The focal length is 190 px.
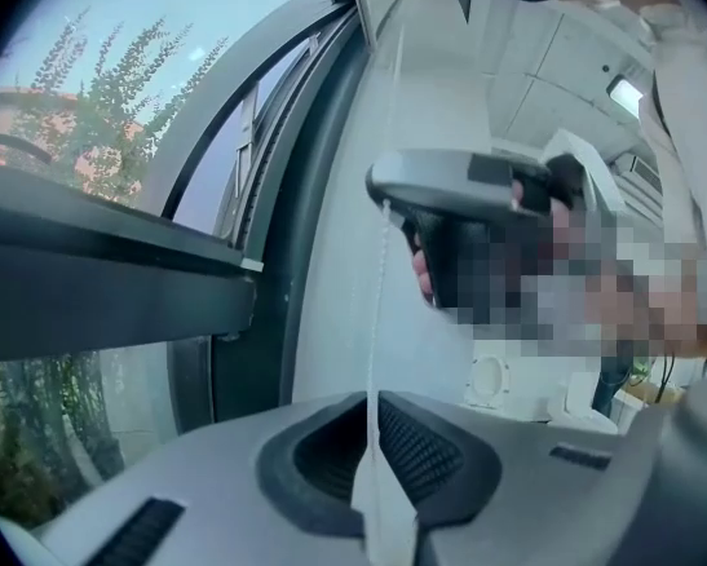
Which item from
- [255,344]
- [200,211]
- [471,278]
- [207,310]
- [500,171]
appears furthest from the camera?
[200,211]

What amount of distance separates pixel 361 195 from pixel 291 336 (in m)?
0.209

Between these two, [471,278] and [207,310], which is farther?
[207,310]

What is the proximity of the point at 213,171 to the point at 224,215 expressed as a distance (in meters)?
0.098

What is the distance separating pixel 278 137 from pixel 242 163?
84mm

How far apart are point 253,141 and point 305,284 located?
0.235 m

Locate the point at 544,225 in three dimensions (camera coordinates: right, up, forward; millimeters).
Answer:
(104, 34, 77)

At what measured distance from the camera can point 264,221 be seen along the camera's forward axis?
217 millimetres

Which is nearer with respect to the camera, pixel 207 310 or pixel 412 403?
pixel 412 403

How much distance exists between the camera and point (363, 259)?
247mm

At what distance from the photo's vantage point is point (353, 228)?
0.255 metres

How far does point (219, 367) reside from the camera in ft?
0.815

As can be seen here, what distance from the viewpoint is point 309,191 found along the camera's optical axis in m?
0.237

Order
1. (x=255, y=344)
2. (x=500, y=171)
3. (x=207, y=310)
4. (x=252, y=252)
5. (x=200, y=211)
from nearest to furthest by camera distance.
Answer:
1. (x=500, y=171)
2. (x=207, y=310)
3. (x=252, y=252)
4. (x=255, y=344)
5. (x=200, y=211)

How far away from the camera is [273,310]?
0.231 metres

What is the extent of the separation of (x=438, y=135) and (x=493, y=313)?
0.898 feet

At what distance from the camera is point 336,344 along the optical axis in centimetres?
24.4

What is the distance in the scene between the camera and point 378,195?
0.339 feet

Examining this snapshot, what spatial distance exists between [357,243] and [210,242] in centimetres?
16.5

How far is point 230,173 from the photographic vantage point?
0.268 m

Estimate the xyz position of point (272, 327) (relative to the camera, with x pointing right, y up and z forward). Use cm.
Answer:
(-10.1, -5.4, 23.0)

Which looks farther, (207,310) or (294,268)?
(294,268)

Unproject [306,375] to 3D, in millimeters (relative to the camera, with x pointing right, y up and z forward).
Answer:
(-66, -126, 249)
